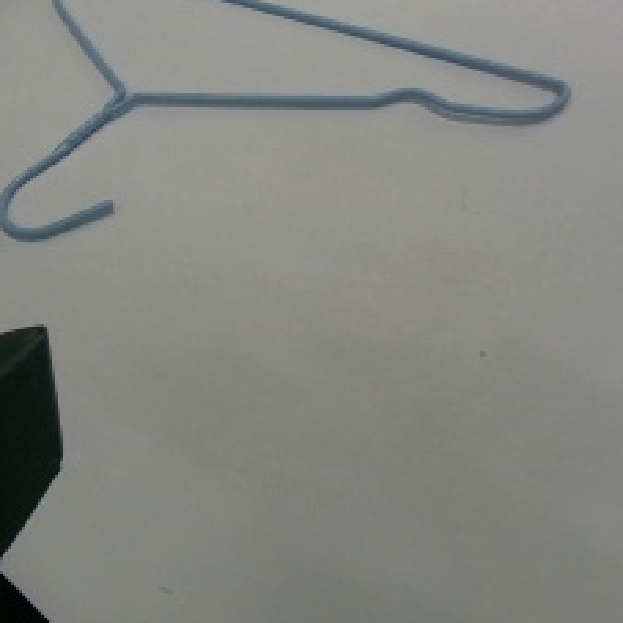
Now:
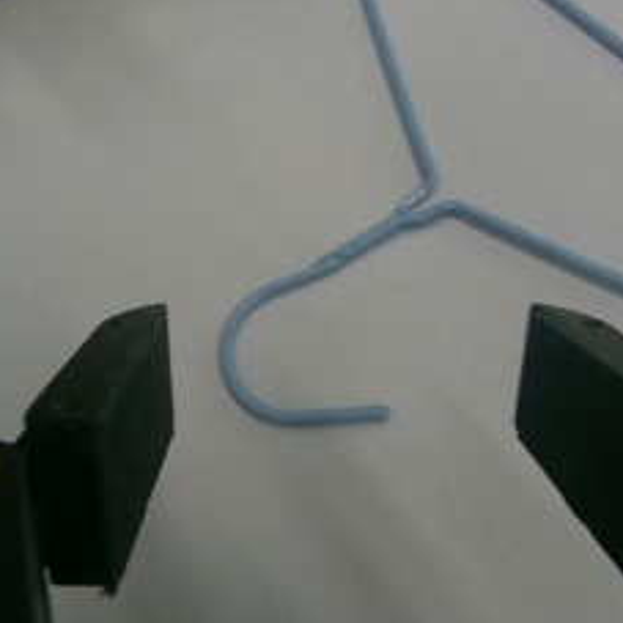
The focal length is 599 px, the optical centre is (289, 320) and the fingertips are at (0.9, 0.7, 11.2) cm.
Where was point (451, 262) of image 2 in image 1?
[145, 124]
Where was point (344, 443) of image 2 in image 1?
[90, 235]
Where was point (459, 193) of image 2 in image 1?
[142, 89]
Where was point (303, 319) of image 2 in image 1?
[52, 181]
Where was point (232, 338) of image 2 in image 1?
[6, 205]
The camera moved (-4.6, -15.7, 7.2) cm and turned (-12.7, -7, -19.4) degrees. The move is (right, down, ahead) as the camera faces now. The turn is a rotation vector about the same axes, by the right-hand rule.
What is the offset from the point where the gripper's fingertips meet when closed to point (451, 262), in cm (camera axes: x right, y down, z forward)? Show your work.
In image 1: (145, 124)
Lens distortion: small
Corrected for the turn = (145, 124) rotated by (12.7, 7, 19.4) degrees = (311, -60)
Shift in y = -60 − 262 = -322 px
Pixels from centre = -60 − 320 = -380 px
Depth = (focal length × move down − pixels from centre × move ahead) / shift = (599 × (-15.7) − (-380) × 7.2) / (-322) = (-9404.3 − (-2736)) / (-322) = -6668.3 / (-322) = 20.7 cm
Right of the camera = (x − centre x) × depth / focal length = (451 − 289) × 20.7 / 599 = 5.6 cm
Down from the camera = (y − centre y) × depth / focal length = (262 − 320) × 20.7 / 599 = -2.0 cm
Offset = (right, down, depth) − fingertips = (5.6, -2.0, 20.7) − (0.9, 0.7, 11.2) = (4.7, -2.7, 9.5) cm
Would closing now pinch that exact spot? no
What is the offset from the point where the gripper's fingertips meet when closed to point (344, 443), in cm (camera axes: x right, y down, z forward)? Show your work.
In image 1: (90, 235)
Lens distortion: small
Corrected for the turn = (90, 235) rotated by (12.7, 7, 19.4) degrees = (220, 47)
Shift in y = 47 − 443 = -396 px
Pixels from centre = 47 − 320 = -273 px
Depth = (focal length × move down − pixels from centre × move ahead) / shift = (599 × (-15.7) − (-273) × 7.2) / (-396) = (-9404.3 − (-1965.6)) / (-396) = -7438.7 / (-396) = 18.8 cm
Right of the camera = (x − centre x) × depth / focal length = (344 − 289) × 18.8 / 599 = 1.7 cm
Down from the camera = (y − centre y) × depth / focal length = (443 − 320) × 18.8 / 599 = 3.9 cm
Offset = (right, down, depth) − fingertips = (1.7, 3.9, 18.8) − (0.9, 0.7, 11.2) = (0.8, 3.2, 7.6) cm
Would closing now pinch that exact spot? no
